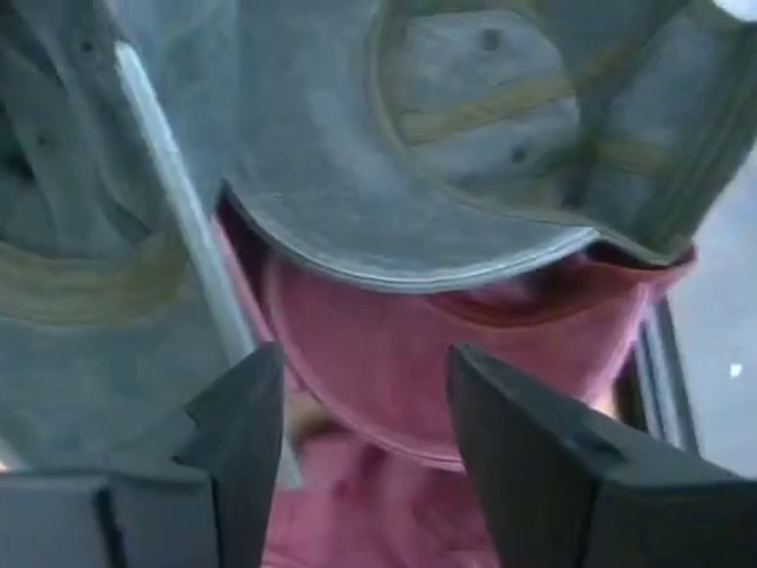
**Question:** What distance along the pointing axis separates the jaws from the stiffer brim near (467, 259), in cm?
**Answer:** Roughly 10.5 centimetres

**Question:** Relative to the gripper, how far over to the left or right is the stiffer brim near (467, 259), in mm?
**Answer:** Right: 55 millimetres

